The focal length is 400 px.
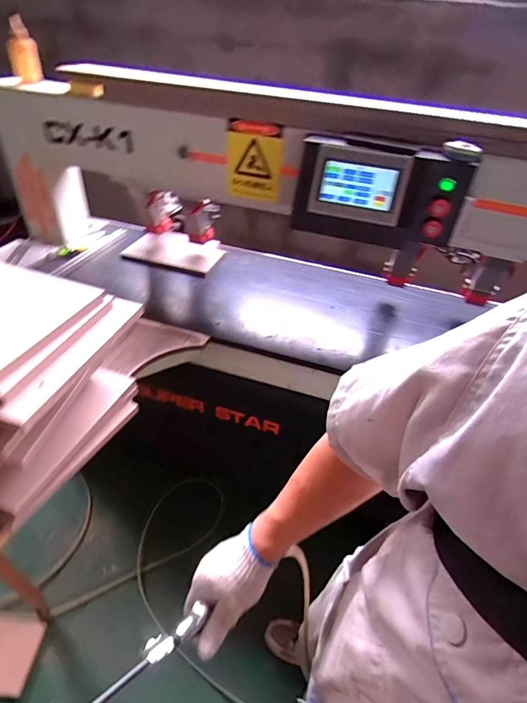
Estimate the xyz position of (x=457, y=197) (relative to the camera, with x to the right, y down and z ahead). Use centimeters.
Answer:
(48.7, -38.7, 100.0)

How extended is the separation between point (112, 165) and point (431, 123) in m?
0.975

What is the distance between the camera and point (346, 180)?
97.4cm

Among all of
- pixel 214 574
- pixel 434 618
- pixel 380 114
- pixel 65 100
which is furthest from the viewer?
pixel 65 100

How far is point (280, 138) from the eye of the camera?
3.472 feet

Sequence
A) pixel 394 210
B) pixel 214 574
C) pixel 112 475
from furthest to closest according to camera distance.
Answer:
pixel 112 475
pixel 394 210
pixel 214 574

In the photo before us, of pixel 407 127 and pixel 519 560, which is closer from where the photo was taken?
pixel 519 560

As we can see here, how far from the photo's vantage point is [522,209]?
1.090 meters

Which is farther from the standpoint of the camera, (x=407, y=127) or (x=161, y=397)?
(x=161, y=397)

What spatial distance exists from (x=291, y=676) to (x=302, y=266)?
4.398 ft

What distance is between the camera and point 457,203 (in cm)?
101.0

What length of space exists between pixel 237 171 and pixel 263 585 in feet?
3.442

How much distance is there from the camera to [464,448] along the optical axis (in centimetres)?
21.7

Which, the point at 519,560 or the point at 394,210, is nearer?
the point at 519,560

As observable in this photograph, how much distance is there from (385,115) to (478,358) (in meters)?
1.057

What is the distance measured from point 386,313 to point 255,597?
1.027 metres

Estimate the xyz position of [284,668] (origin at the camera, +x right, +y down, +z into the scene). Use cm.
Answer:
(6.5, 96.3, 121.1)

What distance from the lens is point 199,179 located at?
1.255 meters

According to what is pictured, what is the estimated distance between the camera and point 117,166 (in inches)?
50.94

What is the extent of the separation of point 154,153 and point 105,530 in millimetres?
1328

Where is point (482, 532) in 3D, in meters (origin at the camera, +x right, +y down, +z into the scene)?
(0.115, 0.095, 0.209)

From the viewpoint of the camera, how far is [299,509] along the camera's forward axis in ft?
1.617

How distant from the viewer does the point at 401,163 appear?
95.5cm
